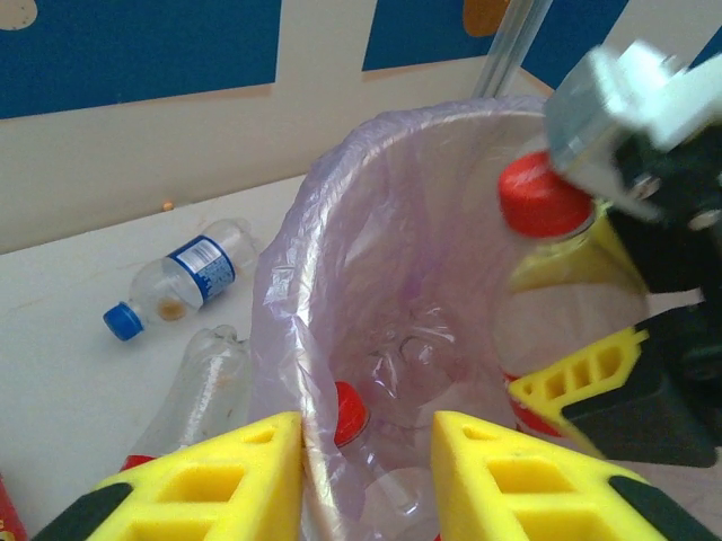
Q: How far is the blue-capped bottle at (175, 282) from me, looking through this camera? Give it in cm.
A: 40.2 cm from the camera.
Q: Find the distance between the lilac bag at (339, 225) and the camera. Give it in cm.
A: Estimated at 15.6 cm.
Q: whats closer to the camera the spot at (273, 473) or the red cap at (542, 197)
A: The spot at (273, 473), I think.
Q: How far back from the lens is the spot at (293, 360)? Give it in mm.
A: 104 mm from the camera.
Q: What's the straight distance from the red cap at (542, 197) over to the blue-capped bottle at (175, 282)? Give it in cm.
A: I'd say 34.6 cm.
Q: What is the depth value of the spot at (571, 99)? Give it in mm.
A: Roughly 130 mm.
